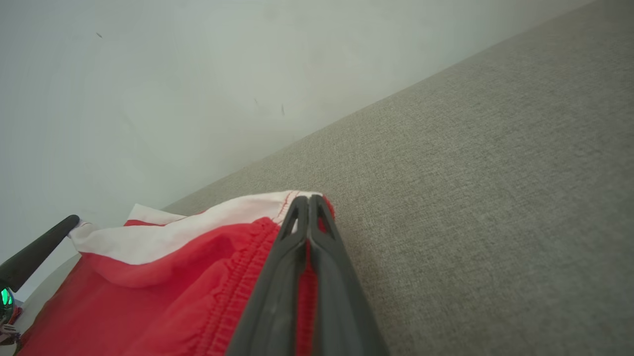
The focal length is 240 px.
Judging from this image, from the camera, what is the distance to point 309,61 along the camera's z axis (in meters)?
0.371

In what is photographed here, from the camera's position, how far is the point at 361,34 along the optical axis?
1.139 feet

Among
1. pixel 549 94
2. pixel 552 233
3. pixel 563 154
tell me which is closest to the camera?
pixel 552 233

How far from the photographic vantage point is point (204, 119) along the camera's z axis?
0.431 meters

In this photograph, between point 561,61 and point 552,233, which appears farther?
point 561,61

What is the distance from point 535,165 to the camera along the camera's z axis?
118 millimetres

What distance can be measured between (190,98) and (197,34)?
99mm

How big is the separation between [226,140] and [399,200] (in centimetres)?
39.8

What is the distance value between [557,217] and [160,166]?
583 mm

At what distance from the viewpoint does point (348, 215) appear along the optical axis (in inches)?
5.97

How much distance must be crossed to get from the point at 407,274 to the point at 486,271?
0.031 m

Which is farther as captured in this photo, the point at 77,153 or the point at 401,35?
the point at 77,153

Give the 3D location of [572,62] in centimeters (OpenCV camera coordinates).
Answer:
(17.8, -9.4, 15.9)

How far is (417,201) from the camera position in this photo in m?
0.135

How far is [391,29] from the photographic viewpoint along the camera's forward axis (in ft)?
1.124

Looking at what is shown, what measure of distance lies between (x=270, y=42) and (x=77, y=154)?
458mm

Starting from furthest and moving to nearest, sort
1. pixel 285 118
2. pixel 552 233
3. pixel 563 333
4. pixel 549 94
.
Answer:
pixel 285 118 → pixel 549 94 → pixel 552 233 → pixel 563 333

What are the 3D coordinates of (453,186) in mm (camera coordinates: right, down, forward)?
(73, -6, 132)

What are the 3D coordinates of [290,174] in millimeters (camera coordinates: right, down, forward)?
(-25, -21, 224)

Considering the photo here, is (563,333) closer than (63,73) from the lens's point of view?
Yes

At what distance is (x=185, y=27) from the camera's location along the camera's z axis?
344mm

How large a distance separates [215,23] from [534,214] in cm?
42.6

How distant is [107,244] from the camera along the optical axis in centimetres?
21.1
